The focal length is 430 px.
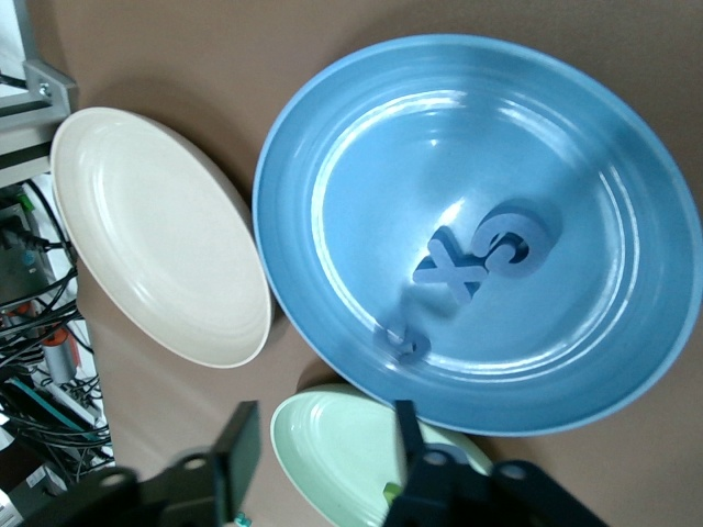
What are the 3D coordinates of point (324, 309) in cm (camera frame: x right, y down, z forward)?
(-1.7, 2.6, 25.1)

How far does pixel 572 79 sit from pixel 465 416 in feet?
0.56

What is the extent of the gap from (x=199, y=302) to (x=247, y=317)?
0.169 feet

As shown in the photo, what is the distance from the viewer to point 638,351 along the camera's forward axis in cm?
17.0

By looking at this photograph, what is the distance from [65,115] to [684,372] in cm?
38.7

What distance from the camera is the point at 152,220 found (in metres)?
0.31

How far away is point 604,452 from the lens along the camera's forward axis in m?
0.23

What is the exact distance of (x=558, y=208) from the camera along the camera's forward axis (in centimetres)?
17.0

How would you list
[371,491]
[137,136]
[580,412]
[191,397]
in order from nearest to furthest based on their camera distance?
[580,412] → [137,136] → [371,491] → [191,397]

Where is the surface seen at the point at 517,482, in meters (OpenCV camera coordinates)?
(0.040, 0.053, 0.102)

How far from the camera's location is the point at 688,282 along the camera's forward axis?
144mm

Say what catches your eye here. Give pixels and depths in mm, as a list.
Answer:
- curled blue letter (515,244): 181 mm

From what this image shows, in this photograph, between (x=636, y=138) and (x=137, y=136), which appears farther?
(x=137, y=136)

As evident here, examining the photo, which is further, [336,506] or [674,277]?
[336,506]

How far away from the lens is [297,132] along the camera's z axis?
0.635ft

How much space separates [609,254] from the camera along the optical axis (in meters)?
0.17

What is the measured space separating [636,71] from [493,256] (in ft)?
0.27

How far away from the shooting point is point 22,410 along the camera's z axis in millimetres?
735
